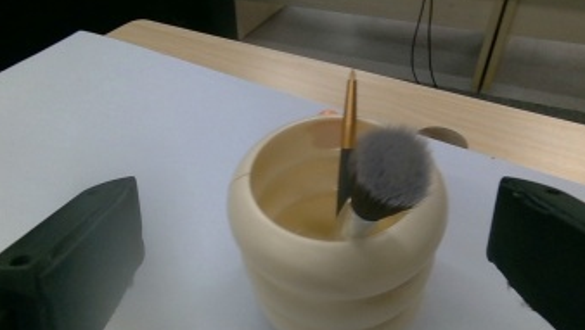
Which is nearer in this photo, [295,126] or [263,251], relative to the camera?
[263,251]

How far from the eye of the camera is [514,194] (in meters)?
0.086

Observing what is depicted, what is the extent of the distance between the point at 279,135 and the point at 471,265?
151 mm

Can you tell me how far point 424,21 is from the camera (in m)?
1.384

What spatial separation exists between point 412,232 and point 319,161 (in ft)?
0.274

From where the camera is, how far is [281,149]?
0.203 m

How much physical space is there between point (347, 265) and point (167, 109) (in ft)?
1.018

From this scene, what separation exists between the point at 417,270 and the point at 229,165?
7.98 inches

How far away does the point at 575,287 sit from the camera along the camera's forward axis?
0.238 ft

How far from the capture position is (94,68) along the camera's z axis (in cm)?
47.7

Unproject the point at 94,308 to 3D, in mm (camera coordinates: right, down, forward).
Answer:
(-37, 27, 69)

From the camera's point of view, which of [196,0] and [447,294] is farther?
[196,0]

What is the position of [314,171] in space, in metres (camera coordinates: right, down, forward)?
(0.013, 0.004, 0.227)

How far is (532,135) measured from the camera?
0.351 meters

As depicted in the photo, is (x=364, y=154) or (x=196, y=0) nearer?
(x=364, y=154)

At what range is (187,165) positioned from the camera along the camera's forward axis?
1.087 ft

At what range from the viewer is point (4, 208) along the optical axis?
0.313m

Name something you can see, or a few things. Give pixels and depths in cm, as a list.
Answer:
- holder (317, 199): 23.9 cm
- thin gold-tipped stick (350, 116): 19.7 cm
- grey-bristled brush (390, 171): 10.9 cm
